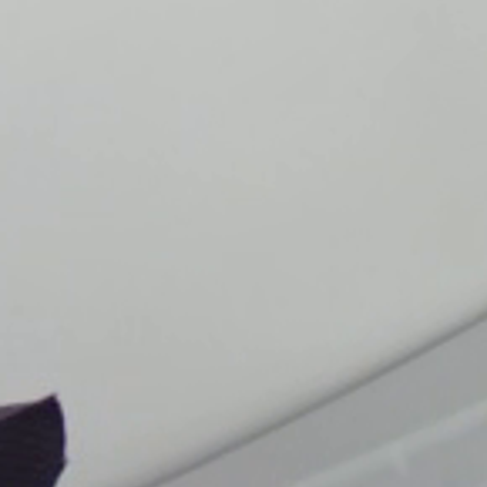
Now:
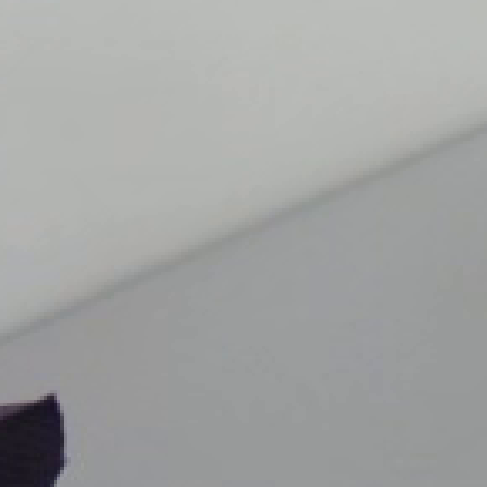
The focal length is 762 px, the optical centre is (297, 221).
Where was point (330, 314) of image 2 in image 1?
out of view
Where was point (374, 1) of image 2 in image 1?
[87, 323]
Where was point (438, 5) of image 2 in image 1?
[165, 322]
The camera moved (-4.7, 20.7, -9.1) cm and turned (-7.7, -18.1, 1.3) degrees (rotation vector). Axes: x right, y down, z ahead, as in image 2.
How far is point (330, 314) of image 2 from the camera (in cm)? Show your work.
Same point in image 1: out of view, so can't triangulate
Depth ≈ 54.8 cm
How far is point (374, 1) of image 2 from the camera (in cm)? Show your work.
Same point in image 1: (87, 323)
Lens distortion: too large to triangulate
Depth ≈ 68.8 cm
